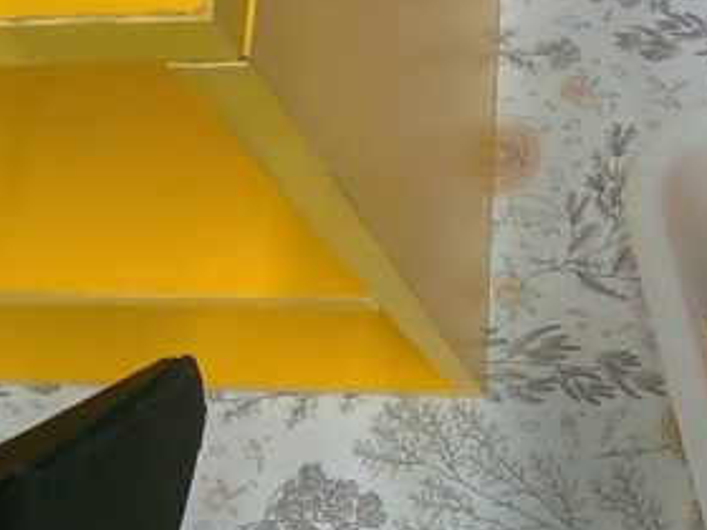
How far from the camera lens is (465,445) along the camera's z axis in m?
0.451

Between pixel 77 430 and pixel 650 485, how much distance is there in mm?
360

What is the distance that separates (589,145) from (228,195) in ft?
0.784

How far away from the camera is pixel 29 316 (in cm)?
50.7

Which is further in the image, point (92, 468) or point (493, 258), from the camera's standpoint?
point (493, 258)

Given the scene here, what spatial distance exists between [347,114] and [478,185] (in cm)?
23.2

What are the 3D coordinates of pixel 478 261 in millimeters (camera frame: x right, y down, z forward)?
(54, -2, 424)

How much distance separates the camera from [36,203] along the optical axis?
310 mm

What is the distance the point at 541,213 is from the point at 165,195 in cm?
22.5

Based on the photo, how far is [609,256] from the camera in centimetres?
45.9

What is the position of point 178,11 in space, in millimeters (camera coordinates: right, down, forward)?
(-22, -33, 131)

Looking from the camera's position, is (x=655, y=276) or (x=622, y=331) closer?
(x=655, y=276)

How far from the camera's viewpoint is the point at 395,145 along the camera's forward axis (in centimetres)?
24.4

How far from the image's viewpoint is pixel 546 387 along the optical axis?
450 millimetres

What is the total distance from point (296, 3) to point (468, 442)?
0.322 m

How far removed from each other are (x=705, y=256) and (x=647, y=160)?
7.4cm

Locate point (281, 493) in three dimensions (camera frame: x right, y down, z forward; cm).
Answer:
(-3.2, 10.5, 46.5)

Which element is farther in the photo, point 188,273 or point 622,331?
point 622,331

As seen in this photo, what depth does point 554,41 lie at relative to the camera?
0.495 meters

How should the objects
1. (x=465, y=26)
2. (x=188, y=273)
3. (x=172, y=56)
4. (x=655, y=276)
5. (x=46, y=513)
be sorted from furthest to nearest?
(x=465, y=26) → (x=655, y=276) → (x=188, y=273) → (x=172, y=56) → (x=46, y=513)

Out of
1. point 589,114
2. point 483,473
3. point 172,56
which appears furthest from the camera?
point 589,114

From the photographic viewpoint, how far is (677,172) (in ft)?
1.191

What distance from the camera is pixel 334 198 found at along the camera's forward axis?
19.5cm
